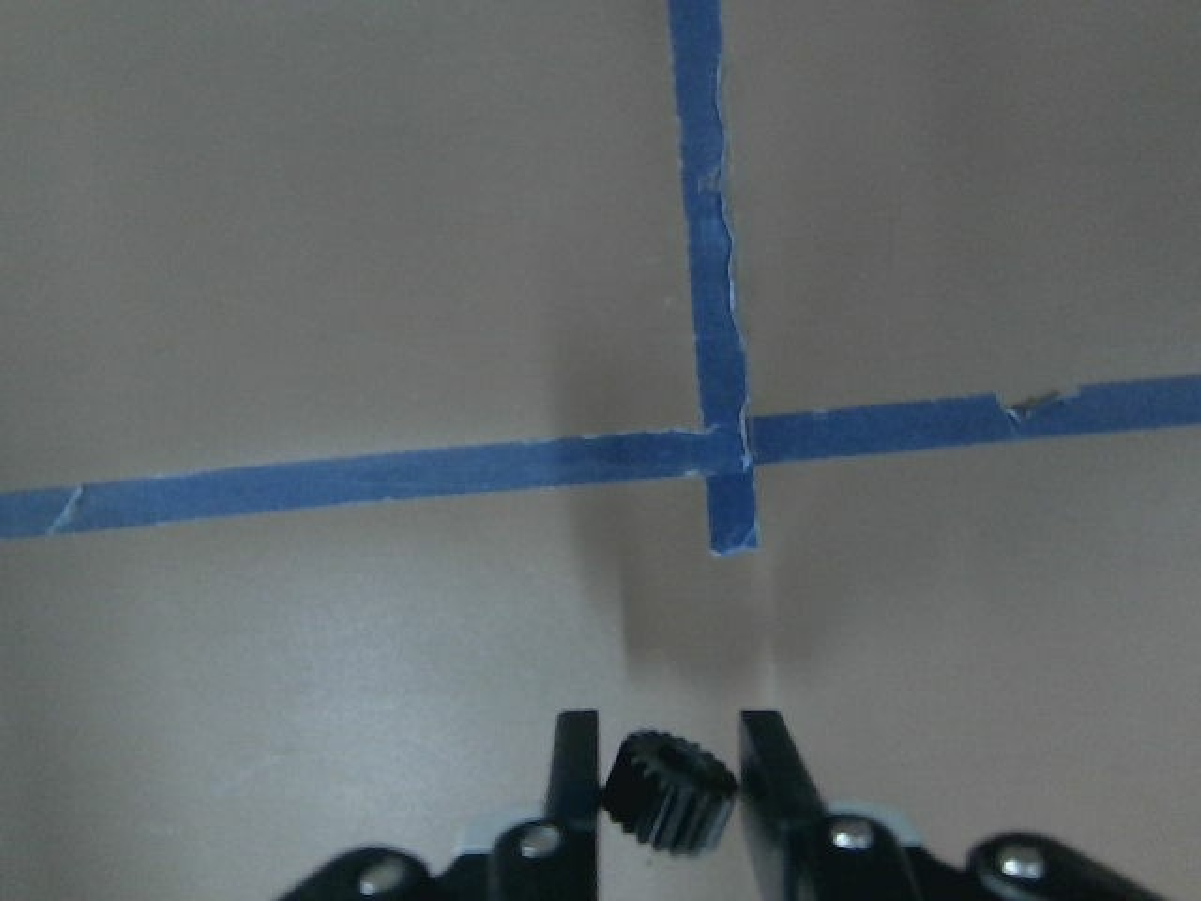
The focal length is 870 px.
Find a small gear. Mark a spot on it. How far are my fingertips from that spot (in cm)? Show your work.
Where the fingertips would meet: at (668, 764), depth: about 16.0 cm
Small gear: at (668, 793), depth: about 14.3 cm
Forward = object depth - fingertip depth = 14.3 - 16.0 = -1.7 cm
Right of the fingertips: about -0.1 cm
Down from the fingertips: about -0.2 cm
Distance = sqrt(forward^2 + right^2 + down^2) = sqrt((-1.7)^2 + (-0.1)^2 + (-0.2)^2) = 1.7 cm
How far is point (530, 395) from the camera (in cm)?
17.8
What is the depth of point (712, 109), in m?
0.170
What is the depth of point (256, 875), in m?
0.193
